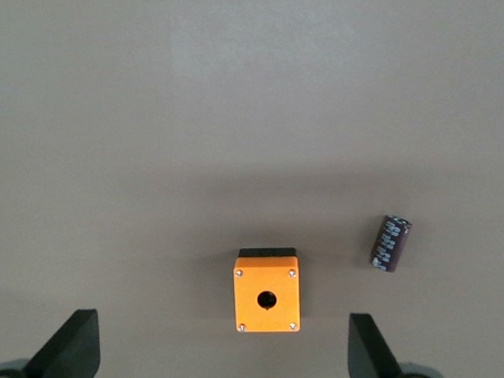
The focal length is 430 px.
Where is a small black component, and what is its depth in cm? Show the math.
Pixel: (390, 242)
Endpoints: (380, 270), (398, 217)
Size in pixels = √((398 - 380)² + (270 - 217)²) = 56 px
True size ≈ 6.6 cm
Depth = focal length × true size / size in pixels = 430 × 6.6 / 56 = 50.7 cm
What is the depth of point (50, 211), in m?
0.541
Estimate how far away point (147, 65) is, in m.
0.502
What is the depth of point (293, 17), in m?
0.483
